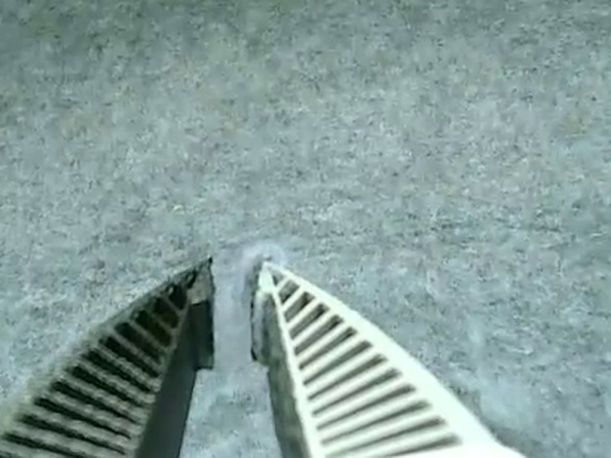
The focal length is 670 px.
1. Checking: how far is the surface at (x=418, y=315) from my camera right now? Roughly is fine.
23cm
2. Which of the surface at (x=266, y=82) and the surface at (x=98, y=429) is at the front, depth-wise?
the surface at (x=98, y=429)
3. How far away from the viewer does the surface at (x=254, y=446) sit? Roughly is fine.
22cm
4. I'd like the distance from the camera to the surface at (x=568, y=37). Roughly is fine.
26cm
